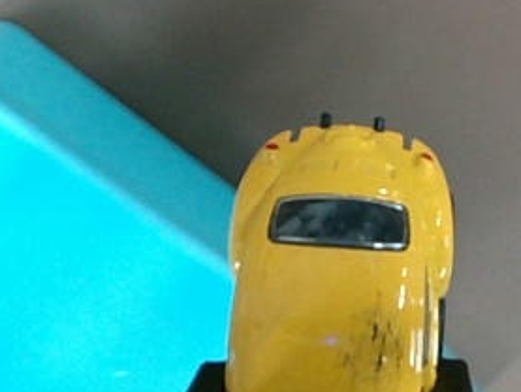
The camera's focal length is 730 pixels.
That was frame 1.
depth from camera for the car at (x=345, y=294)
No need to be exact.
Around 135 millimeters
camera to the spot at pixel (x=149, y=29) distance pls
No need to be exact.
Around 313 millimeters
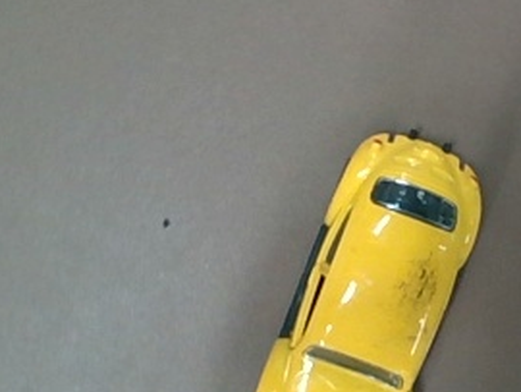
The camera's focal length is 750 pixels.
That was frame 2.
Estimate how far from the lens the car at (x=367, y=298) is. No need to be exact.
Around 221 millimeters
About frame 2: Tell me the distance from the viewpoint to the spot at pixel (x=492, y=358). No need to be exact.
Around 245 millimeters
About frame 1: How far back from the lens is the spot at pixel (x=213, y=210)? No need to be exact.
Around 301 millimeters
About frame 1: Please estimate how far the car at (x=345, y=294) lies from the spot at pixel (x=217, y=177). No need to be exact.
Around 216 millimeters
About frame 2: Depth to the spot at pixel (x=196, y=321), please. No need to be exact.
Around 254 millimeters
